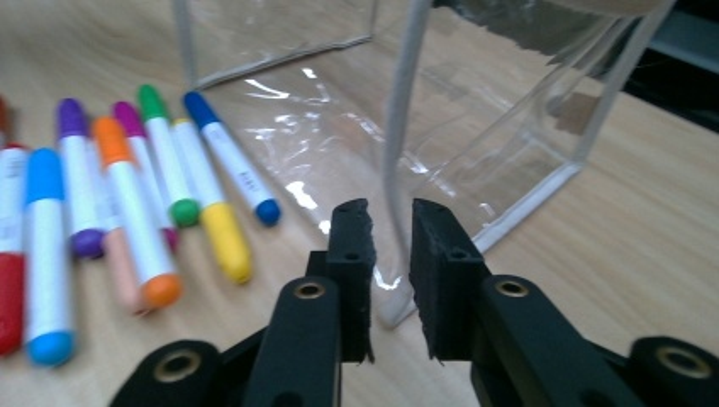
In this image, the depth of the spot at pixel [68, 329] is roughly fifteen centimetres.
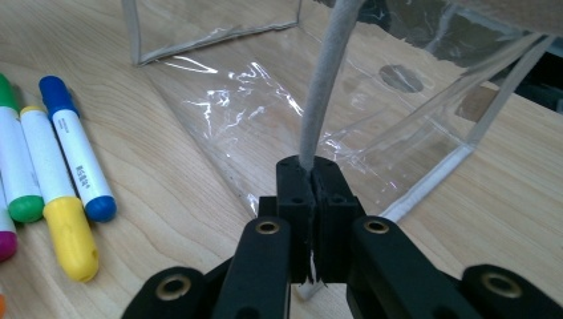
In this image, the depth of the spot at pixel [428, 190] is roughly twenty-one centimetres.
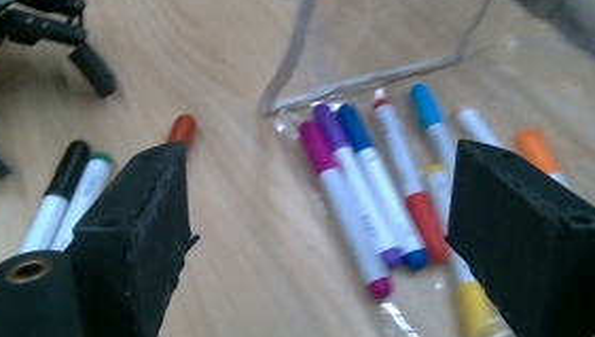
In this image, the depth of the spot at pixel [276, 26] is roughly forty-two centimetres.
